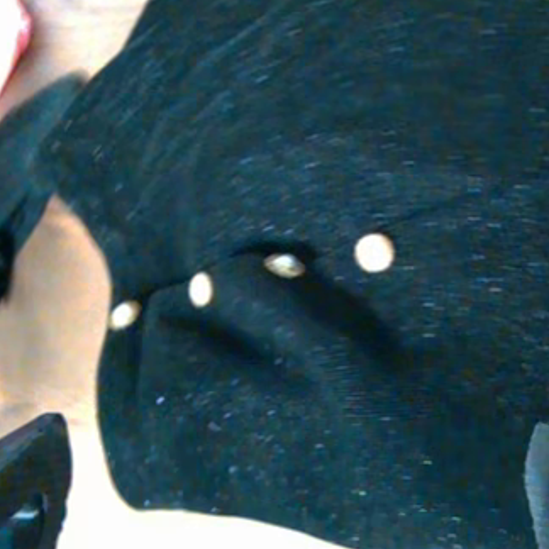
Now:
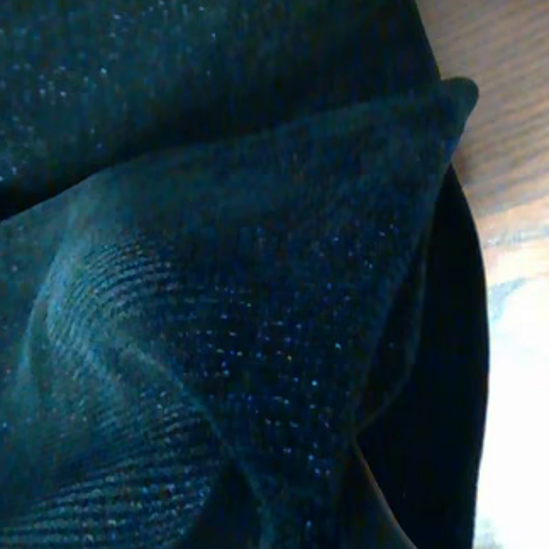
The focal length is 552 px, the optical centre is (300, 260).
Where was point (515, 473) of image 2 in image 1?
out of view
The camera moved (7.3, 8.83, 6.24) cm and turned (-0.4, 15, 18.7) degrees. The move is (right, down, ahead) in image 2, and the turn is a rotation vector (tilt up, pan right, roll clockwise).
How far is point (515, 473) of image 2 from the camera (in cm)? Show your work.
Match in image 1: out of view, so can't triangulate
Estimated depth ≈ 24.9 cm
